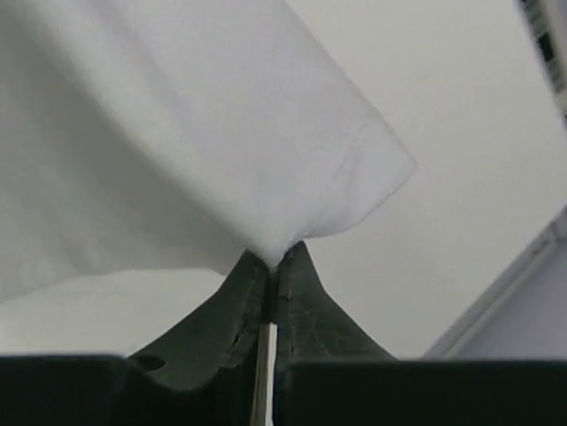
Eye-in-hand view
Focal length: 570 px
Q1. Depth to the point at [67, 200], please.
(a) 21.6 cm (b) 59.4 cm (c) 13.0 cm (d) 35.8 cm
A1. (d)

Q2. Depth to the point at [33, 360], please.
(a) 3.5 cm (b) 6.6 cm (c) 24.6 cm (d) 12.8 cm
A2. (a)

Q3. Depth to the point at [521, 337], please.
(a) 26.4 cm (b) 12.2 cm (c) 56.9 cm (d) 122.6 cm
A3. (c)

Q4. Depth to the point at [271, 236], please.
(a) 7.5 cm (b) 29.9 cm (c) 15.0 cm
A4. (c)

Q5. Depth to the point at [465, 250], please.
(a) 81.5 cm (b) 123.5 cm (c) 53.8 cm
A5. (c)

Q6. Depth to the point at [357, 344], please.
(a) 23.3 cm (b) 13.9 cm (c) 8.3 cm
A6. (c)

